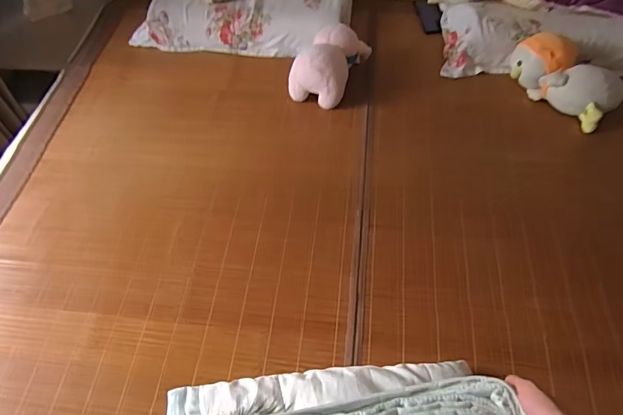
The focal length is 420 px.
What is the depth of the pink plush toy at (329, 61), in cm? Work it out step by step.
Opposite edges: (347, 25), (297, 102)
Physical span ≈ 23.4 cm
Span in the image = √((347 - 297)² + (102 - 25)²) = 92 px
Depth = focal length × physical span / span in the image = 420 × 23.4 / 92 = 106.8 cm
